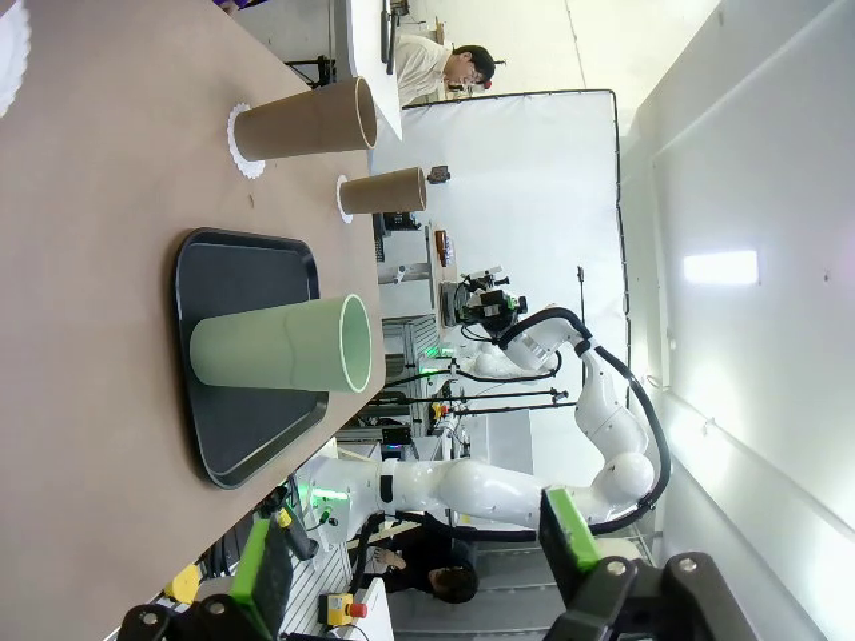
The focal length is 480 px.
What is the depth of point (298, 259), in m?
0.689
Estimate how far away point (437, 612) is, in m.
3.373
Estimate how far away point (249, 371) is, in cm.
40.8
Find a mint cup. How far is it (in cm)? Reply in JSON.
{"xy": [279, 345], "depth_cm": 39.3}
